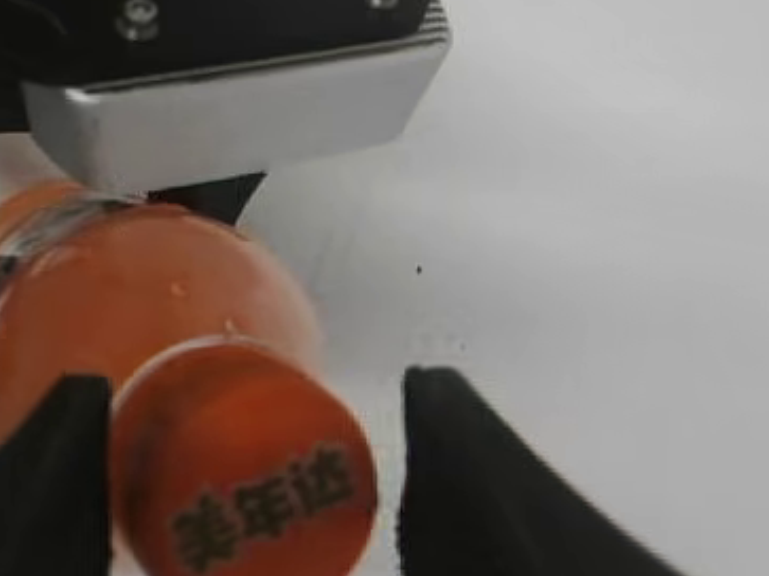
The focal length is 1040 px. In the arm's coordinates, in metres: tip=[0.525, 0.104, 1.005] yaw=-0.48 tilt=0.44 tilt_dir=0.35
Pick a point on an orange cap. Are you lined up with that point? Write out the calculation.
Orange cap: pixel (251, 507)
Spot straight below the gripper: (264, 454)
Gap right in the picture ~ -0.004 m
Gap up in the picture ~ -0.004 m
Picture right, in the arm's axes = (cos(yaw), sin(yaw)) = (cos(-0.48), sin(-0.48)) = (0.887, -0.462)
Picture up, in the arm's axes = (-sin(yaw), cos(yaw)) = (0.462, 0.887)
Move = gap right * picture right + gap up * picture up = -0.004 * (0.887, -0.462) + (-0.004) * (0.462, 0.887) = (-0.005, -0.002) m
New position = tip + move = (0.525, 0.104) + (-0.005, -0.002) = (0.520, 0.102) m
Length of the move = sqrt((-0.005)**2 + (-0.002)**2) = 0.005 m
Lined up (within 0.02 m)? 0.005 < 0.02, so yes
